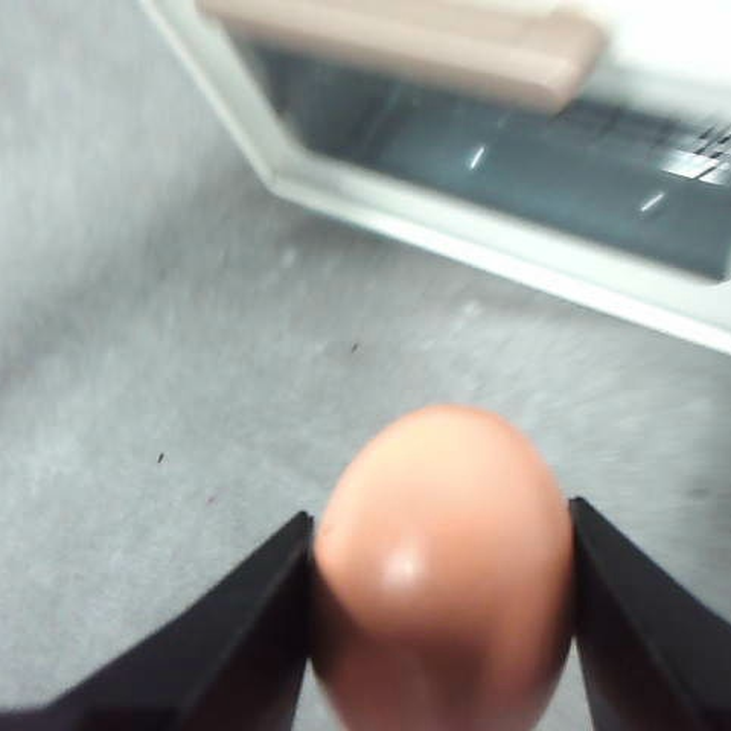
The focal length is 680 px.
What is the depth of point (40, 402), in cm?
41.7
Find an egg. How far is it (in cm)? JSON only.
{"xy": [443, 544], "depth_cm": 9.5}
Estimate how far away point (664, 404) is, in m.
0.33
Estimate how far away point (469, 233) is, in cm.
34.4
